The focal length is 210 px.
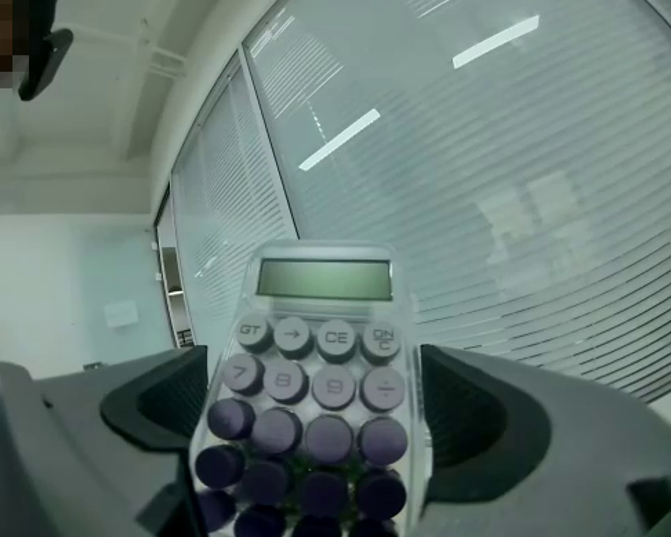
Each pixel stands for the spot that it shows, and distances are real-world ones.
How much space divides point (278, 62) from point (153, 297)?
2.303m

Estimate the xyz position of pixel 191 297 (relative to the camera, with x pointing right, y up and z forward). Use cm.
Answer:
(-90.1, -20.0, 112.7)

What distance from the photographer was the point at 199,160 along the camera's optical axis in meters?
0.922

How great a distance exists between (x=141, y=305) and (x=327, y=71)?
241.8cm

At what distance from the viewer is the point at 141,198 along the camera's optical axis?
178.7cm

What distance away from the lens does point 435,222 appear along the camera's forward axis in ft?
1.234

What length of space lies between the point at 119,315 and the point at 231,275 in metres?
1.754

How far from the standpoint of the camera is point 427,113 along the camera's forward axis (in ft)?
1.121

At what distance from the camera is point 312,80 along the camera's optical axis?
0.463m

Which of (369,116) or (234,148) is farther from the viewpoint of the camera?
(234,148)

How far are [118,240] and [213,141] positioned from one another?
5.973 ft

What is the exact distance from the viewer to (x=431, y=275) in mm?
394

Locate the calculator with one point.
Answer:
[312, 417]

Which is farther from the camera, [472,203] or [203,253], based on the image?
[203,253]

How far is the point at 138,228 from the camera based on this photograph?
1.668m

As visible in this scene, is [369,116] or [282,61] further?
[282,61]

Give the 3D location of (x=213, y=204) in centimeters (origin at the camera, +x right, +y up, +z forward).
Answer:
(-57.1, 29.6, 84.6)

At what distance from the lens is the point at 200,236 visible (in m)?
0.954
